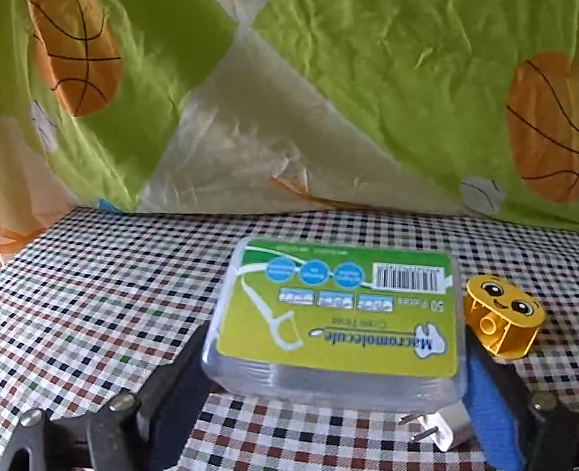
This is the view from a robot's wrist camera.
distance from camera to point (425, 304)?
(A) 6.8 cm (B) 14.0 cm (C) 9.8 cm
(C) 9.8 cm
What's the distance to point (441, 65) from the camera position?
(A) 26.0 cm (B) 11.4 cm (C) 17.2 cm
(A) 26.0 cm
What depth would a depth sensor at the camera report for point (47, 283)?
(A) 56.0 cm (B) 27.6 cm
(B) 27.6 cm
How distant is point (488, 19) from point (253, 32)?
(A) 12.5 cm (B) 21.3 cm
(B) 21.3 cm
Tell me how far into the scene point (405, 470) sits, measured from the camera.
(A) 13.8 cm (B) 7.0 cm
(A) 13.8 cm
Where along the depth axis is point (253, 32), counting from the camera?
(A) 28.5 cm (B) 56.4 cm
(A) 28.5 cm
What depth would a depth sensor at the camera report for point (488, 19)?
(A) 22.8 cm (B) 41.0 cm
(A) 22.8 cm
What's the depth to point (258, 209)?
(A) 23.8 cm (B) 37.4 cm (C) 58.7 cm
(B) 37.4 cm
